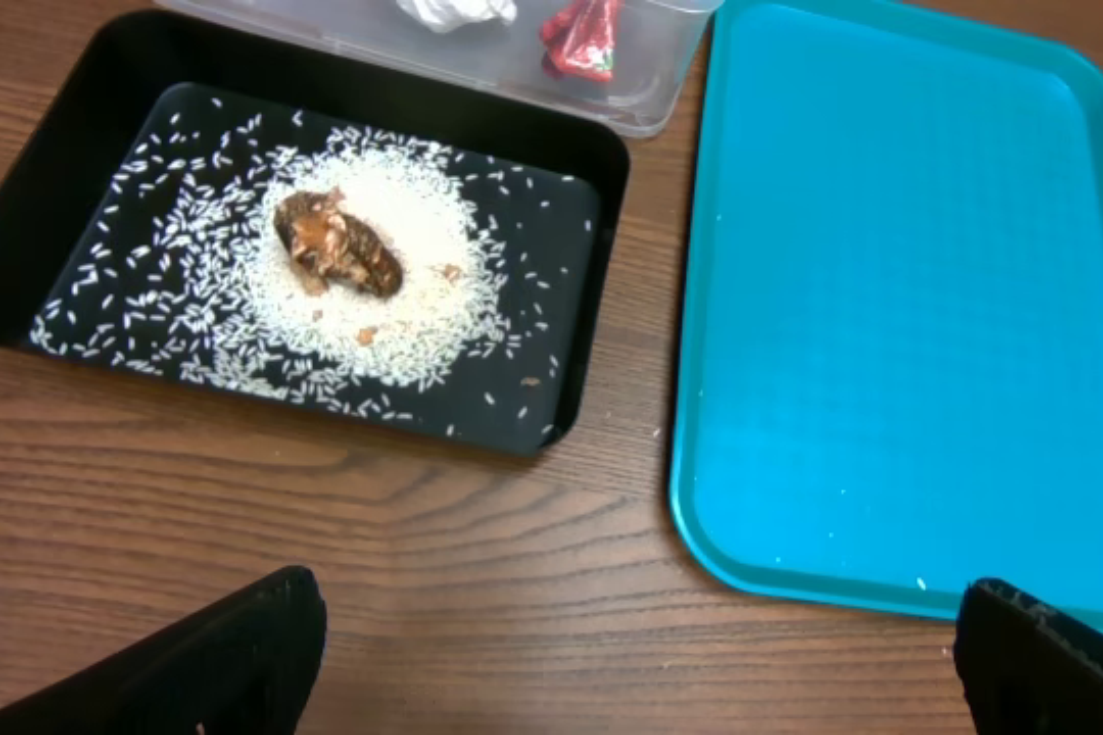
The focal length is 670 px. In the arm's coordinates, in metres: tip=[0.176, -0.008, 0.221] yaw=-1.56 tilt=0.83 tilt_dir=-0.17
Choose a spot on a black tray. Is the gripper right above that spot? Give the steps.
Black tray: pixel (158, 54)
Going straight down, the gripper lands at: (542, 611)
Gap right in the image ≈ -0.218 m
Gap up in the image ≈ 0.269 m
Image right, in the arm's axes = (cos(yaw), sin(yaw)) = (cos(-1.56), sin(-1.56)) = (0.011, -1.000)
Image up, in the arm's axes = (-sin(yaw), cos(yaw)) = (1.000, 0.011)
Move = gap right · image right + gap up · image up = -0.218 · (0.011, -1.000) + 0.269 · (1.000, 0.011) = (0.267, 0.221) m
Target = tip + move = (0.176, -0.008) + (0.267, 0.221) = (0.443, 0.213) m
Distance to move = √(0.267² + 0.221²) = 0.347 m
Lined up (within 0.02 m)? 0.347 ≥ 0.02, so no
